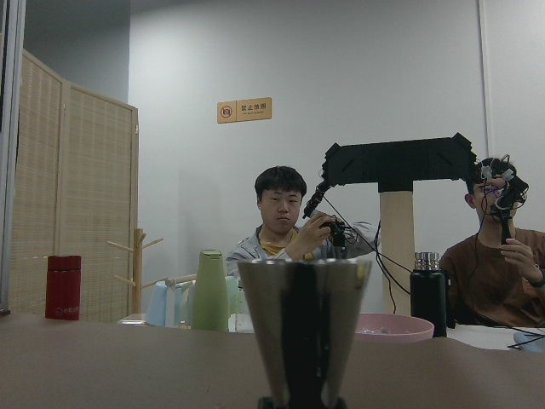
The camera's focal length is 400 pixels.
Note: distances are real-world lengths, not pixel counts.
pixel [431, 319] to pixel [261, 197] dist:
0.94 m
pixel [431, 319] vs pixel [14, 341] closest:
pixel [14, 341]
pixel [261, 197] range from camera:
1.63 m
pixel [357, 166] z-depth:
1.22 m
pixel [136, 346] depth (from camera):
0.57 m
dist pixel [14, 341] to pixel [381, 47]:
2.54 m
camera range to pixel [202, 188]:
2.78 m
